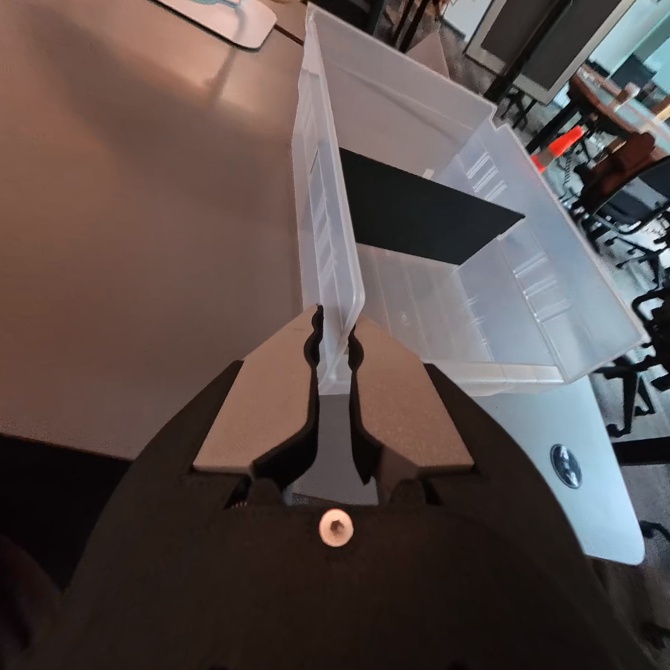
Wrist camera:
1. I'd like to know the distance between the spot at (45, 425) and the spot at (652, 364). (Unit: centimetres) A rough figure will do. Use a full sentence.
The estimated distance from the spot at (652, 364) to the spot at (45, 425) is 219 cm.
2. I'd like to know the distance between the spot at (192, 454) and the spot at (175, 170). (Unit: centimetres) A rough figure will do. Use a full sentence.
The estimated distance from the spot at (175, 170) to the spot at (192, 454) is 25 cm.
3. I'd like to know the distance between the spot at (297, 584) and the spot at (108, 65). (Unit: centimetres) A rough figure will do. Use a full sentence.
The estimated distance from the spot at (108, 65) to the spot at (297, 584) is 40 cm.
